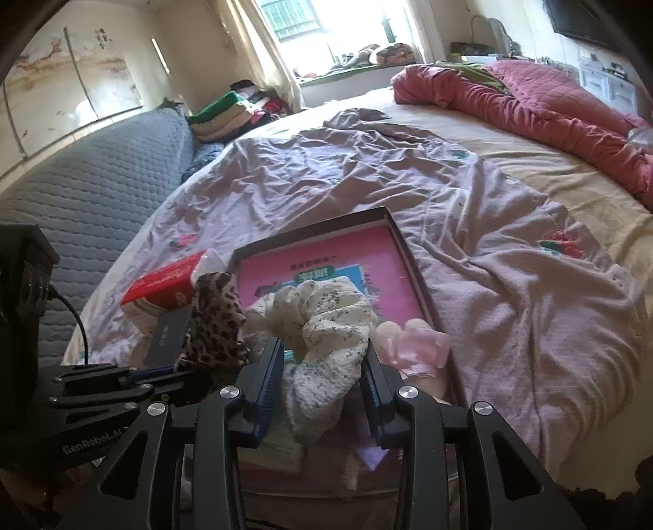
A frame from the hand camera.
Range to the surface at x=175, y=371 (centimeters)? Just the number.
14.3
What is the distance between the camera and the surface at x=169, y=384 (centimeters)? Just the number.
12.3
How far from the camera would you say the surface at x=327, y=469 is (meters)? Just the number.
0.128
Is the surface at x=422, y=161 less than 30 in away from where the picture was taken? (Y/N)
Y
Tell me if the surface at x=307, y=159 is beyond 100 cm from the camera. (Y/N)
N
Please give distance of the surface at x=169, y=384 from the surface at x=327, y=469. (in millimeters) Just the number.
112
